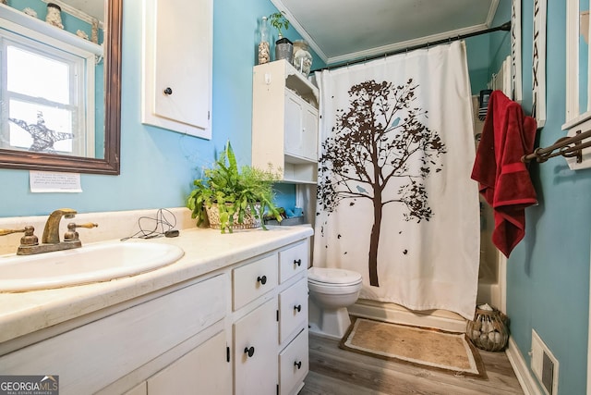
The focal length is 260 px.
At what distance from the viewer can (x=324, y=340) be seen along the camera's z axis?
188cm

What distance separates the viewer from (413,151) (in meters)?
2.08

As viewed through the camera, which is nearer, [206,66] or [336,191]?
[206,66]

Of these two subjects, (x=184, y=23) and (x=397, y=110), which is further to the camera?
(x=397, y=110)

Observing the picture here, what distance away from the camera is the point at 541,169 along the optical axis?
126cm

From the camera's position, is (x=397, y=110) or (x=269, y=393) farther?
(x=397, y=110)

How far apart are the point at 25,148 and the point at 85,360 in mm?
730

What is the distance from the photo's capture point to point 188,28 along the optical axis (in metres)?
1.33

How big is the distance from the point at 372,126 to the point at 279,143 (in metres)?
0.89

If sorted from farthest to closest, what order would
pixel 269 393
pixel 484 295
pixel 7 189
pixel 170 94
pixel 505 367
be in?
pixel 484 295, pixel 505 367, pixel 170 94, pixel 269 393, pixel 7 189

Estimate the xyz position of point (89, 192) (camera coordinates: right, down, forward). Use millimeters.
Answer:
(-750, -17, 958)

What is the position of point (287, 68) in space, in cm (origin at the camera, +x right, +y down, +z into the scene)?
(-5, -90, 184)

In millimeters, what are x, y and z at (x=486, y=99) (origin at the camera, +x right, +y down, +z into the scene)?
(1416, -727, 1958)

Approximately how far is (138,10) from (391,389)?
2.18 metres

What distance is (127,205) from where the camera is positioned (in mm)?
1079

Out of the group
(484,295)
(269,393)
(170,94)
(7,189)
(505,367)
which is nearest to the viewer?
(7,189)

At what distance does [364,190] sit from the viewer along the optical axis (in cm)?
224

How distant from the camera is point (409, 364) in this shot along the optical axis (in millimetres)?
1604

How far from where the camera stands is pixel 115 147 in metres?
1.03

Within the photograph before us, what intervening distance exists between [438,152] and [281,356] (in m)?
1.78

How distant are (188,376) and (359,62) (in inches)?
94.3

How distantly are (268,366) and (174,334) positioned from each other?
1.78 ft

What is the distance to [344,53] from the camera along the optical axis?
2.88m
